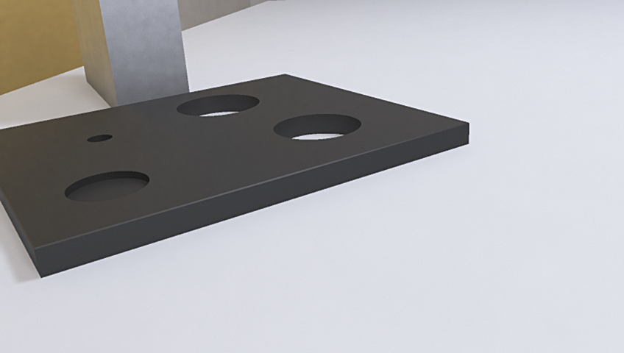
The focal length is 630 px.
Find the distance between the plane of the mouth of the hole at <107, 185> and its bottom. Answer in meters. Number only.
0.004
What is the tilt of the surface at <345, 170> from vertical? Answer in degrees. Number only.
0
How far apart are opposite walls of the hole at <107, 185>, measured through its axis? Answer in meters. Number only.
0.036
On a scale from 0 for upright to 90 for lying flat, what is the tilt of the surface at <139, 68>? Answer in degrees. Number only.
0
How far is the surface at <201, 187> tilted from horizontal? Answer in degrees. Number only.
0
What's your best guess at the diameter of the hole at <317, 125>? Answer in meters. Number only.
0.048
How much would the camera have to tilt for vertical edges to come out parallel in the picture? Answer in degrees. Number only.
21
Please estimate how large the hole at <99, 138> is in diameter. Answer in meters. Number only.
0.014
